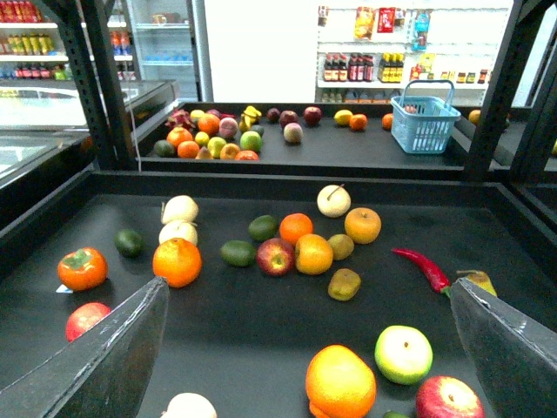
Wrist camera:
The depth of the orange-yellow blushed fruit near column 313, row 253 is 0.73 metres.
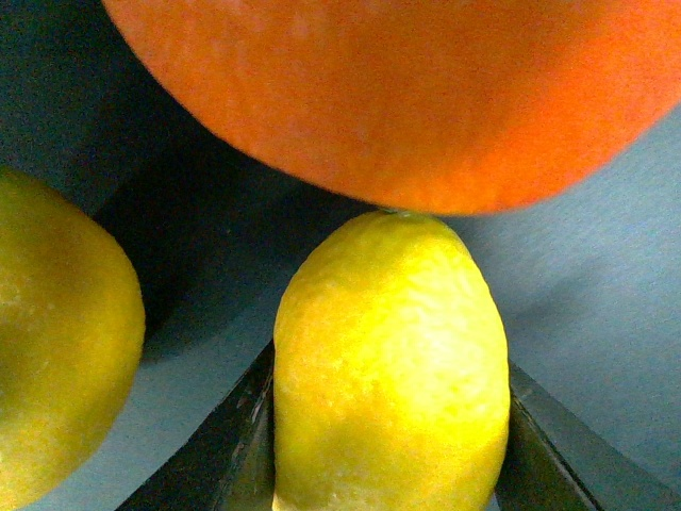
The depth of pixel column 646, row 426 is 0.13 metres.
